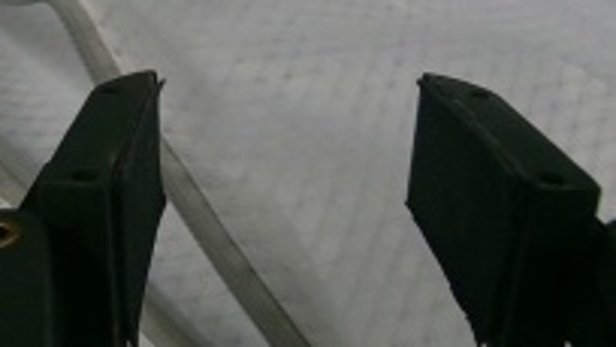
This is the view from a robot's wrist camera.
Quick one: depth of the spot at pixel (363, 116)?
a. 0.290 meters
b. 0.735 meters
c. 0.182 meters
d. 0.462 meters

c

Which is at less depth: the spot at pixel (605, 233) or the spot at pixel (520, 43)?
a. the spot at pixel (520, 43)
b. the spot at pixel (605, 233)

b

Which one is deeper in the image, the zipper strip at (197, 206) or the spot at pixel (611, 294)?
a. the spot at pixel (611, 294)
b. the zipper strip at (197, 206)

b

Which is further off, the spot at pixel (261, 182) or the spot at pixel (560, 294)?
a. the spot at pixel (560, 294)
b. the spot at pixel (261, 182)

b

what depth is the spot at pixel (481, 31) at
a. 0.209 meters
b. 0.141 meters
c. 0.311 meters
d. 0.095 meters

a

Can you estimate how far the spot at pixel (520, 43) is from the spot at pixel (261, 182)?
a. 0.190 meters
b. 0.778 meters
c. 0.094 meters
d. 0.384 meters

c

